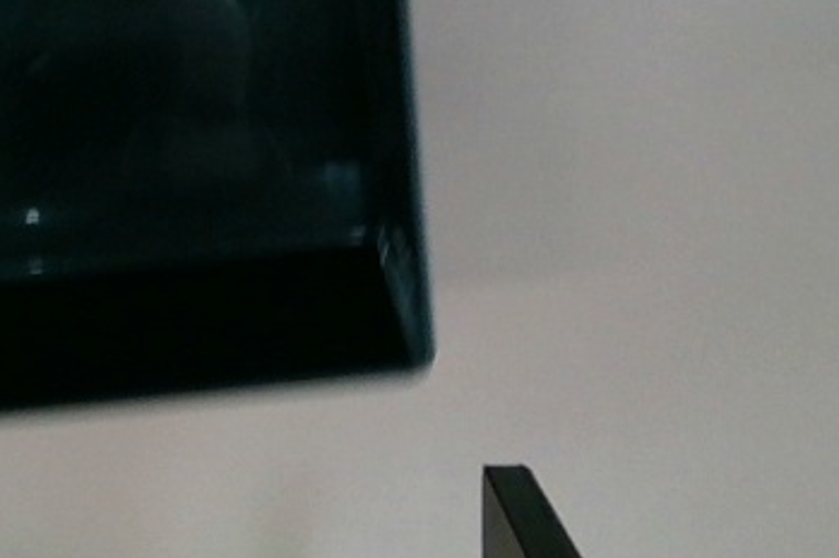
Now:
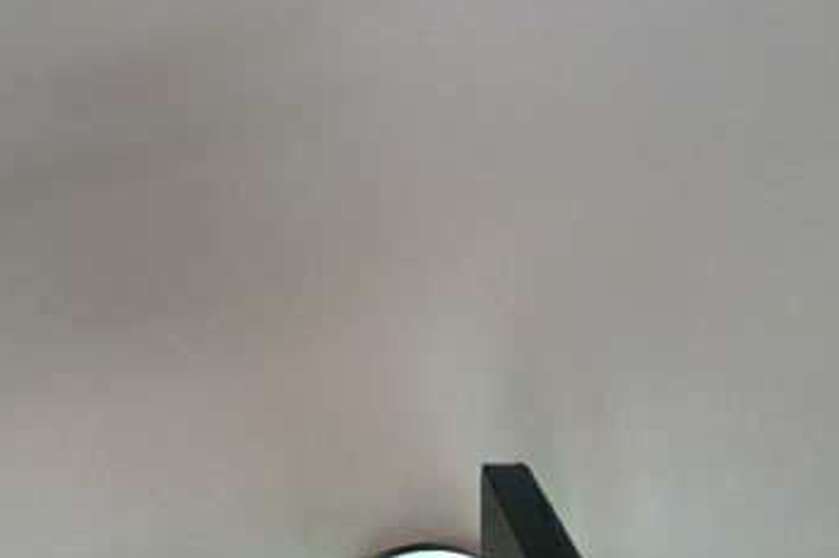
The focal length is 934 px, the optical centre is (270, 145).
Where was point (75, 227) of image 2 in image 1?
out of view
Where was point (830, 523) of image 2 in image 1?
out of view
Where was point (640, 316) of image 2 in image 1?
[427, 504]
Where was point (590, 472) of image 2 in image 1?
out of view
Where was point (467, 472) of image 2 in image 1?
out of view
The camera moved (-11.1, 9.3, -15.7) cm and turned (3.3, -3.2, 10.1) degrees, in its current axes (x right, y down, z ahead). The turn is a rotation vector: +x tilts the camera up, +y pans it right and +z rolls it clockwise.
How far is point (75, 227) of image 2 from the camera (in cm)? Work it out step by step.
Match in image 1: out of view, so can't triangulate
Depth by eye: about 65.3 cm
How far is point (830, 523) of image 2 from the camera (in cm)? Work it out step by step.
Match in image 1: out of view, so can't triangulate
Depth by eye: about 75.0 cm
